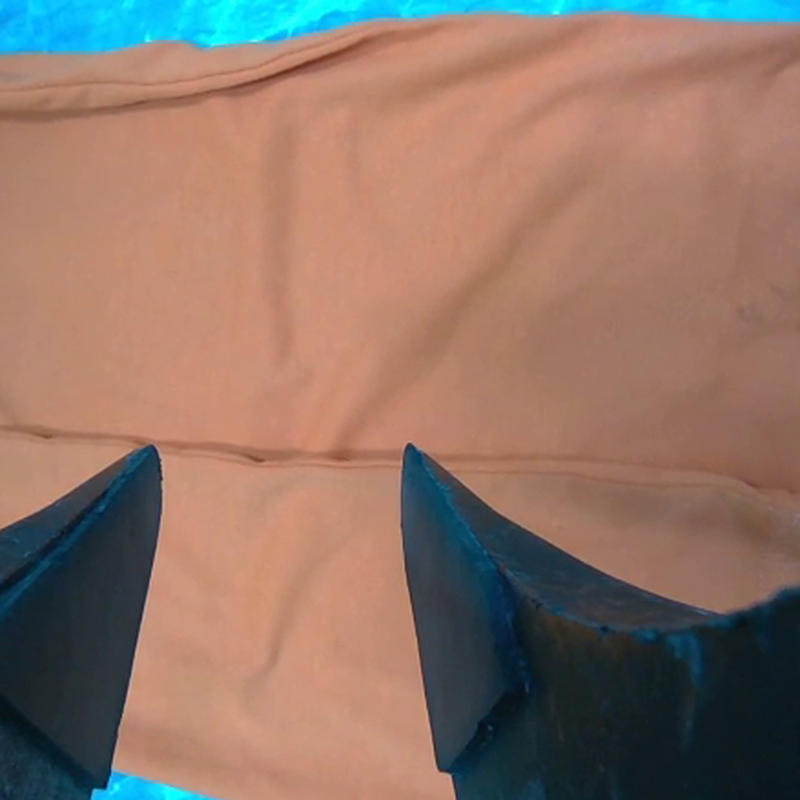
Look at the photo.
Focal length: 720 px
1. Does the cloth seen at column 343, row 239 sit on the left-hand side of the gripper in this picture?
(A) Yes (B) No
B
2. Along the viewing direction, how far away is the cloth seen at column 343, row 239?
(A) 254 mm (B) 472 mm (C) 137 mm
A
